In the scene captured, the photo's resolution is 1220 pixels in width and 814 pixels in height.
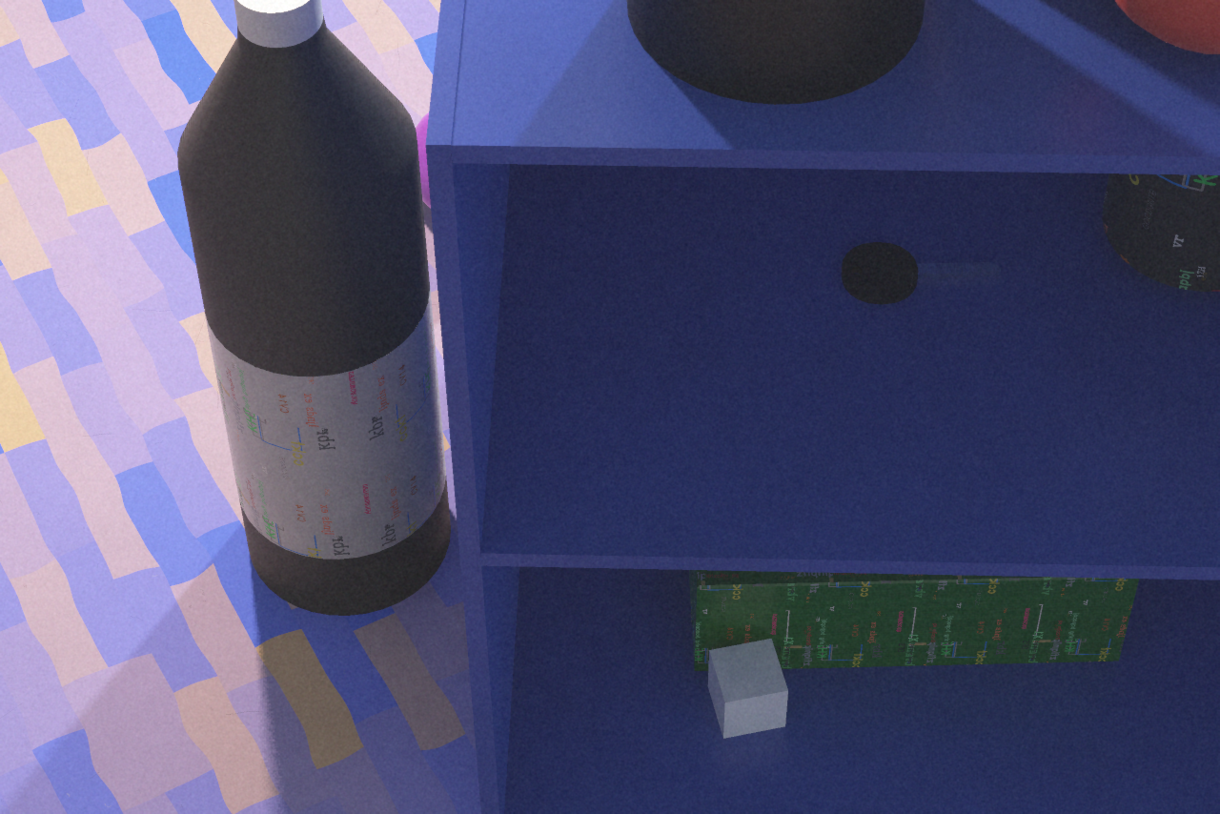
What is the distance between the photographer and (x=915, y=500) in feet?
2.954

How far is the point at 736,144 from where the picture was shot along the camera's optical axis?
2.429ft

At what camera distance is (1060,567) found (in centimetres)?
88.4

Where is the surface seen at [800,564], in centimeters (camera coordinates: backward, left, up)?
(-88.7, -6.4, -5.3)

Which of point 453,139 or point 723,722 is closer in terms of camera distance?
point 453,139

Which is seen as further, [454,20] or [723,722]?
[723,722]

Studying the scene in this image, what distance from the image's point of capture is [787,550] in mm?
887

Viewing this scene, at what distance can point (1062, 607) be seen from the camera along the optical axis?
105.7 cm

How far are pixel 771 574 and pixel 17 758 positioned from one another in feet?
1.035

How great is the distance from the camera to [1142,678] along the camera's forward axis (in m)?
1.082

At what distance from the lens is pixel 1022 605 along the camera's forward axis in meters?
1.055

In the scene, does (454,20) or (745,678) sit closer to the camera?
(454,20)

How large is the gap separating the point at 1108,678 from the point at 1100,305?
196mm

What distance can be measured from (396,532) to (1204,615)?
33.9 cm

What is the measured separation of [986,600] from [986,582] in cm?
1.2

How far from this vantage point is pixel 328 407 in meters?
1.010

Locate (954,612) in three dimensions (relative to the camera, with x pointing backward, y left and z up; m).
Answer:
(-1.057, -0.139, -0.083)

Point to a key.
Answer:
(897, 272)
